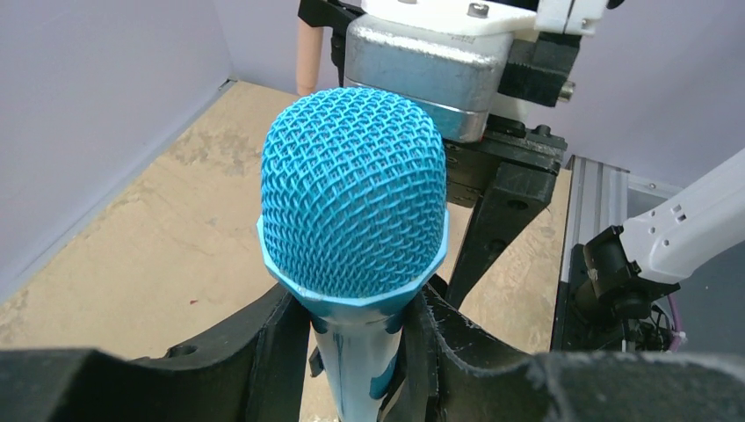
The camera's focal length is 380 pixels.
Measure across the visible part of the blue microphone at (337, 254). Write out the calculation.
Actual size: about 4.1 cm
Endpoints: (264, 254), (444, 254)
Apparent size = 444 - 264 = 180 px
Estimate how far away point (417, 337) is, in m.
0.10
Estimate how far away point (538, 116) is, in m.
0.66
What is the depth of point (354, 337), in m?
0.11
